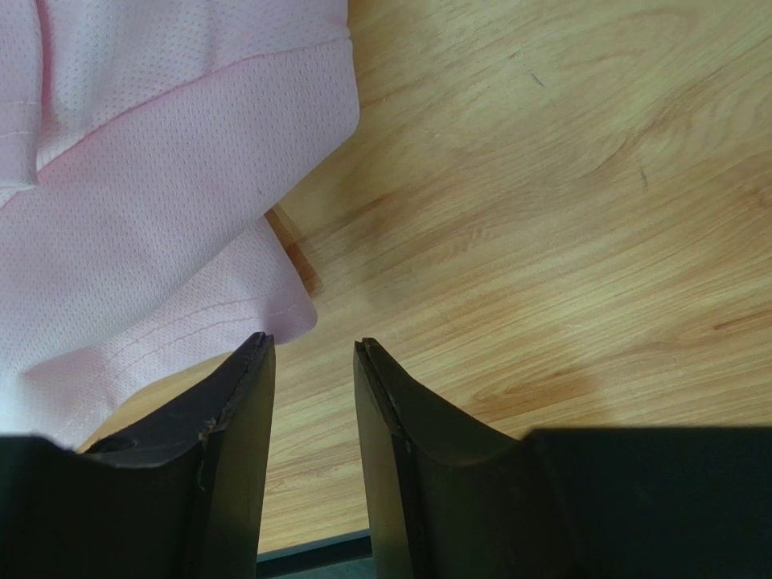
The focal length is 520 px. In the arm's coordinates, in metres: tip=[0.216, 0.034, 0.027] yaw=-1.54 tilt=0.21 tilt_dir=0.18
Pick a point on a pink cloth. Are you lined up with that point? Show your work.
Pink cloth: pixel (60, 143)
Spot straight below the gripper: (312, 326)
Offset right in the picture ≈ -0.055 m
Offset up in the picture ≈ 0.062 m
Picture right, in the arm's axes = (cos(yaw), sin(yaw)) = (cos(-1.54), sin(-1.54)) = (0.031, -1.000)
Picture up, in the arm's axes = (-sin(yaw), cos(yaw)) = (1.000, 0.031)
Move = offset right · picture right + offset up · picture up = -0.055 · (0.031, -1.000) + 0.062 · (1.000, 0.031) = (0.060, 0.057) m
Goal = tip + move = (0.216, 0.034) + (0.060, 0.057) = (0.276, 0.091) m
Length of the move = √(0.060² + 0.057²) = 0.083 m
Lined up (within 0.02 m)? 0.083 ≥ 0.02, so no
